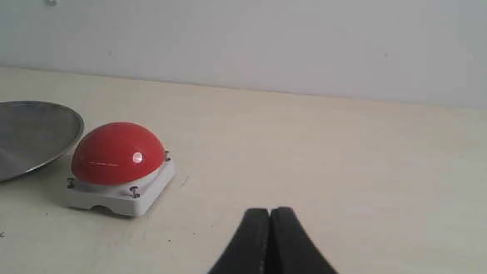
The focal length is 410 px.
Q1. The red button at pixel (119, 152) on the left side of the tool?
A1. Yes.

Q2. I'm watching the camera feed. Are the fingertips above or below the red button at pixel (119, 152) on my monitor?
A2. Below.

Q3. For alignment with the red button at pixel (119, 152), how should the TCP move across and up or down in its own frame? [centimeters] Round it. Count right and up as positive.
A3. [-14, -9]

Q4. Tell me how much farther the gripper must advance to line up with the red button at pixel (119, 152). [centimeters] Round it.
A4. 26

